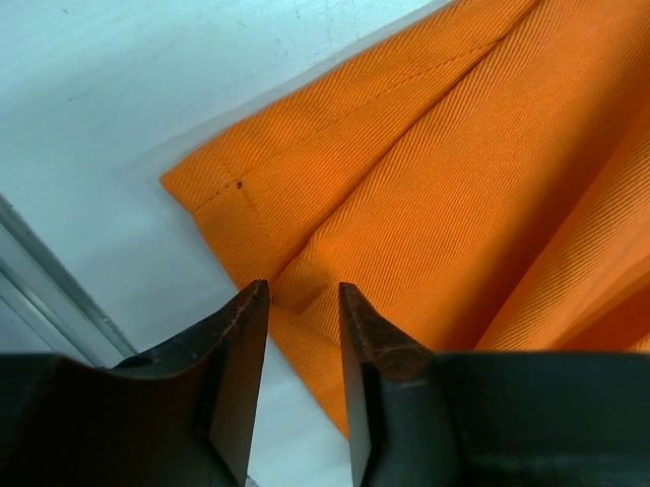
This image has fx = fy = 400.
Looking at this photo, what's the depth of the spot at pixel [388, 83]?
Approx. 0.134 metres.
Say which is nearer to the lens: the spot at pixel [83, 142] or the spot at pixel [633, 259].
The spot at pixel [83, 142].
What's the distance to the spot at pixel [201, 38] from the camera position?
Approx. 0.121 metres.
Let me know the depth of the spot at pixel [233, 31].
Approx. 0.121 metres.
